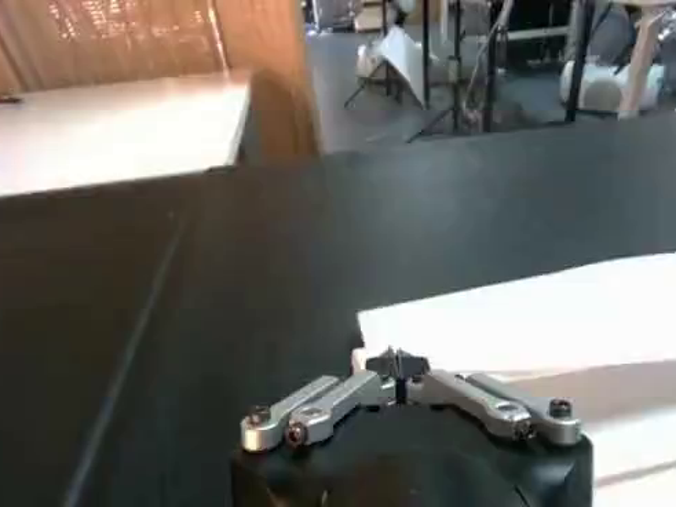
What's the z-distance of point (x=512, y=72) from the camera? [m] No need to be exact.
Maybe 3.65 meters.
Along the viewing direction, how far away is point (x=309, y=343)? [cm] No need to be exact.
34 centimeters or so.
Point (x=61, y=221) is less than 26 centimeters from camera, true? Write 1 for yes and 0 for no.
0
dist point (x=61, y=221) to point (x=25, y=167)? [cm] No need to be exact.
Somewhere around 23 centimeters.
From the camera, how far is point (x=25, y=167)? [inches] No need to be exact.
28 inches or so.
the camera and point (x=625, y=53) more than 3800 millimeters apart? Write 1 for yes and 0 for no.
0
